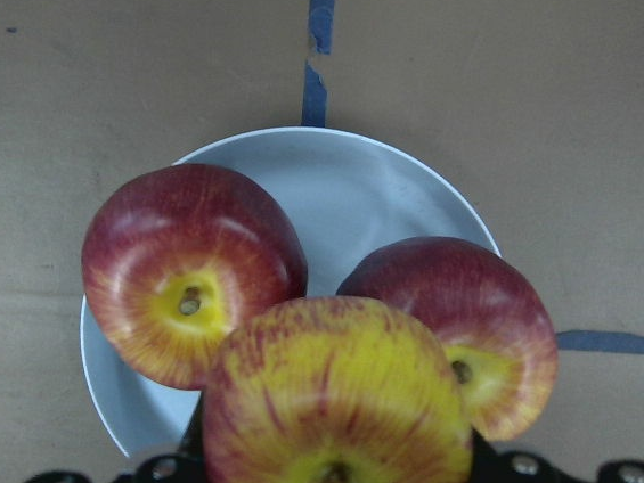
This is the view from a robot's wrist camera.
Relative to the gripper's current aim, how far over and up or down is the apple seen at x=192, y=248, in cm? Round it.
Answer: 4 centimetres left and 5 centimetres up
